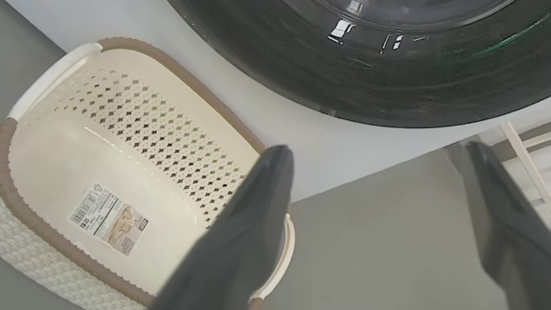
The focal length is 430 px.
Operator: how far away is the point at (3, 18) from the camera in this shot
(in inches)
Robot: 20.3 in
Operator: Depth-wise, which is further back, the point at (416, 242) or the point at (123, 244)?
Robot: the point at (416, 242)
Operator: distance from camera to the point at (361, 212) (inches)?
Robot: 36.9 in
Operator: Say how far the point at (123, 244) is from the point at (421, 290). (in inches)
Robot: 28.6 in
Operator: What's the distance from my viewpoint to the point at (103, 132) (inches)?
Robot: 21.9 in
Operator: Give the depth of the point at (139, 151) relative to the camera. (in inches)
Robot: 22.6 in
